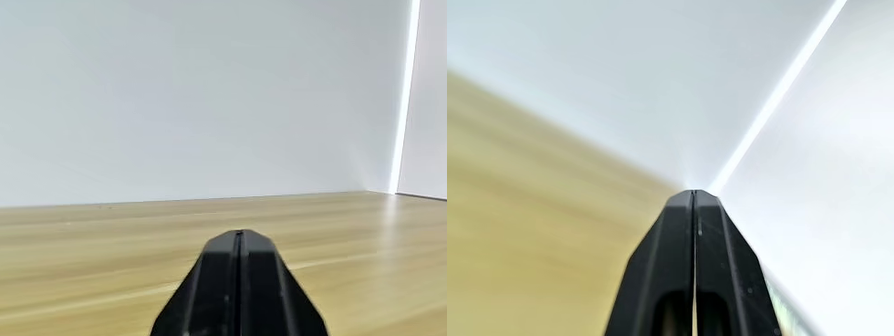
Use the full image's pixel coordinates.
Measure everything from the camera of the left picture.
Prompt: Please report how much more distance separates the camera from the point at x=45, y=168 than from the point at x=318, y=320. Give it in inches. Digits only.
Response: 20.2

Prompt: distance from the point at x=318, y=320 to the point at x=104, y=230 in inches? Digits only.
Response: 16.6

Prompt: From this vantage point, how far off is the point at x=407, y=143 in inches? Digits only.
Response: 34.9

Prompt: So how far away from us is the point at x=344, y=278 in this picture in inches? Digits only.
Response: 10.9

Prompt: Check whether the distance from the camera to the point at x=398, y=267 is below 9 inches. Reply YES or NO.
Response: NO

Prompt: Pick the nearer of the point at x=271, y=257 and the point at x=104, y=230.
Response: point at x=271, y=257

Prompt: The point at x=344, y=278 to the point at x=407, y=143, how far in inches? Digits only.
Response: 31.1

